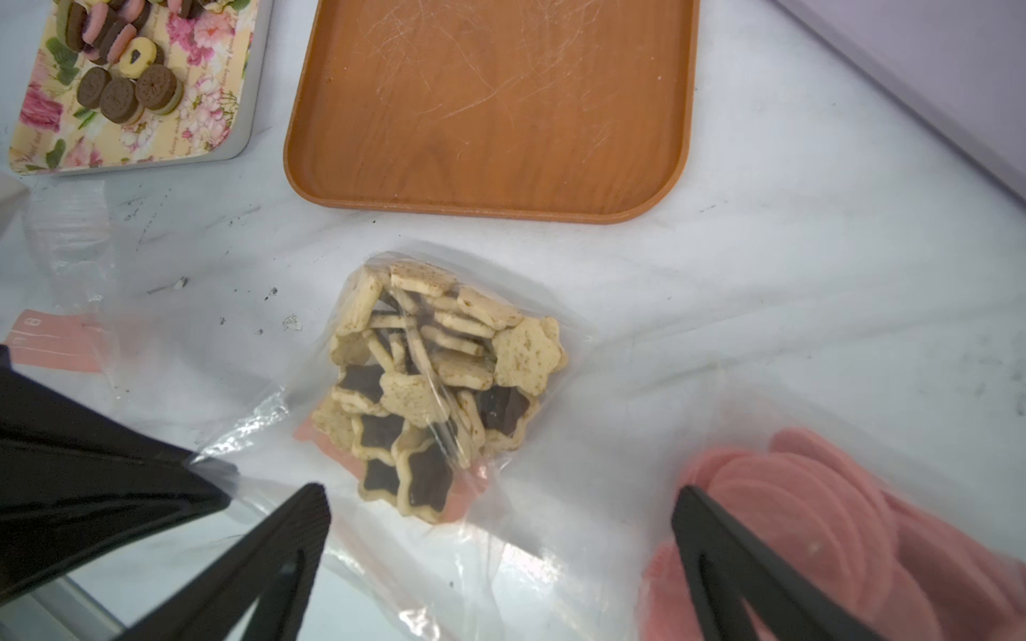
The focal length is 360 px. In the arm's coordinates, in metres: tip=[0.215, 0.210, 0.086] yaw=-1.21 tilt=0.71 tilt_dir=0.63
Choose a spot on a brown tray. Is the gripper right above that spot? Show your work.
Brown tray: at (495, 110)
Spot straight below the gripper: (539, 461)
Error right in the picture ≈ -0.021 m
Error up in the picture ≈ 0.170 m
Picture right, in the arm's axes = (cos(yaw), sin(yaw)) = (cos(-1.21), sin(-1.21)) = (0.353, -0.936)
Picture up, in the arm's axes = (-sin(yaw), cos(yaw)) = (0.936, 0.353)
Move = error right · picture right + error up · picture up = -0.021 · (0.353, -0.936) + 0.170 · (0.936, 0.353) = (0.152, 0.080) m
New position = tip + move = (0.215, 0.210) + (0.152, 0.080) = (0.367, 0.290) m
Length of the move = √(0.152² + 0.080²) = 0.172 m
Lined up (within 0.02 m)? 0.172 ≥ 0.02, so no
